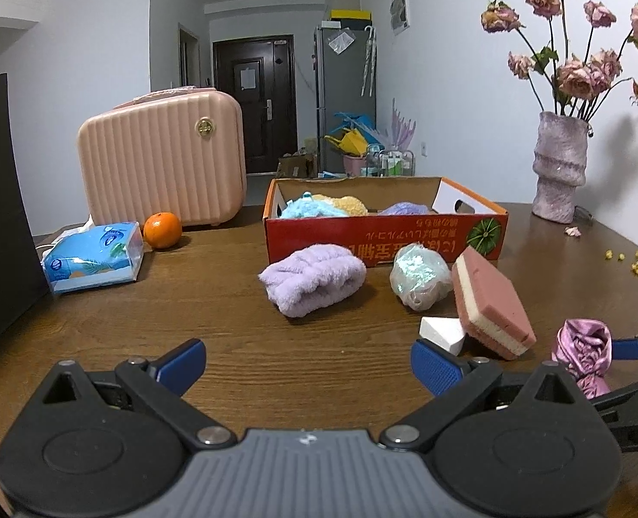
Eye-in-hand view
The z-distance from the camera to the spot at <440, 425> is 2.5 in.
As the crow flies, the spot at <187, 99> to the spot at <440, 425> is 21.0 in.
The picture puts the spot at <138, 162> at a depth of 18.4 in.
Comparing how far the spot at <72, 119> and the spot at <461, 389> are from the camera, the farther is the spot at <72, 119>.
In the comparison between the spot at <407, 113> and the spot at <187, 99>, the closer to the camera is the spot at <187, 99>.
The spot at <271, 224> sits 14.3 in from the camera.
